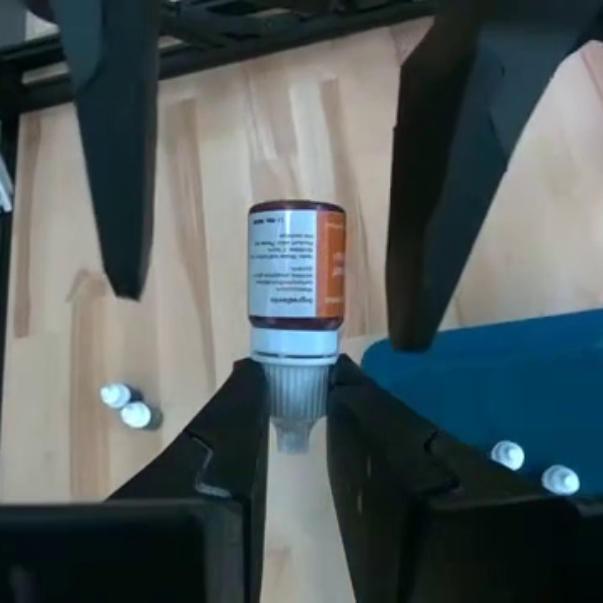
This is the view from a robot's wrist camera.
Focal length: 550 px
How long do you think the small red-labelled bottle is? I'd guess 5cm.
Report the point-to-point distance between the white cap at pixel <511, 449> and the small red-labelled bottle at pixel <295, 226>. Roughly 29cm in a straight line.
The white cap at pixel <511, 449> or the small red-labelled bottle, farther from camera? The white cap is the more distant one.
Determine whether the small red-labelled bottle is wider than 3.7cm. no
